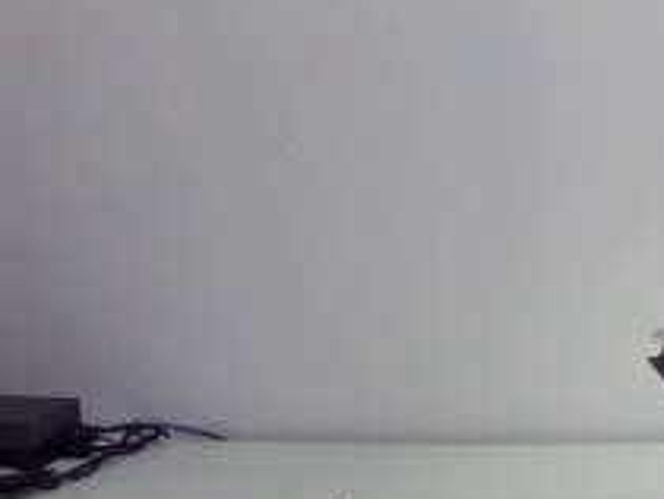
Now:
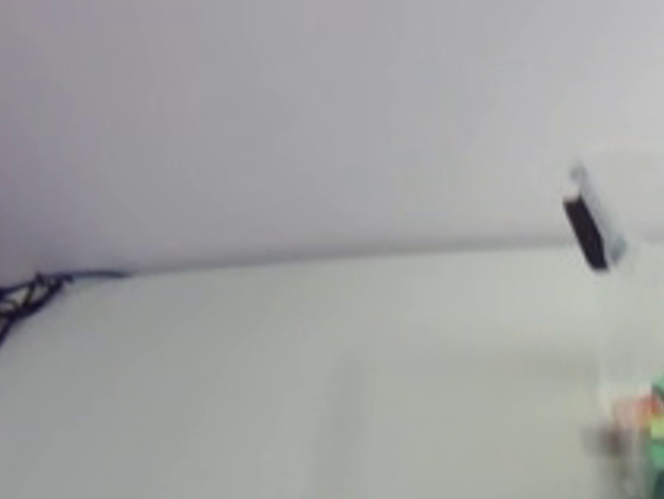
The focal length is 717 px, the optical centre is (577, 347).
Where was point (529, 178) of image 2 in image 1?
[611, 374]
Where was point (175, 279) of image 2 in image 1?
[272, 445]
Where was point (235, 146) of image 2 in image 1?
[340, 328]
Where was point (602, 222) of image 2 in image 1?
out of view
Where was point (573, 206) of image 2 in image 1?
[658, 358]
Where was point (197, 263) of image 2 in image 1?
[293, 435]
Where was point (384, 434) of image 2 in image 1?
out of view
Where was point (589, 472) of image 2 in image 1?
out of view
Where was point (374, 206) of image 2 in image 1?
[466, 395]
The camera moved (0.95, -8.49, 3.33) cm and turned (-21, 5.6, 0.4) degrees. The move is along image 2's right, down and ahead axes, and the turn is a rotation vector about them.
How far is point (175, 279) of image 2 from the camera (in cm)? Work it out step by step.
In image 1: (272, 445)
Lens distortion: too large to triangulate
Depth by eye: about 68.1 cm
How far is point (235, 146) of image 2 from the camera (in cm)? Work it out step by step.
In image 1: (340, 328)
Lens distortion: too large to triangulate
Depth by eye: about 65.3 cm
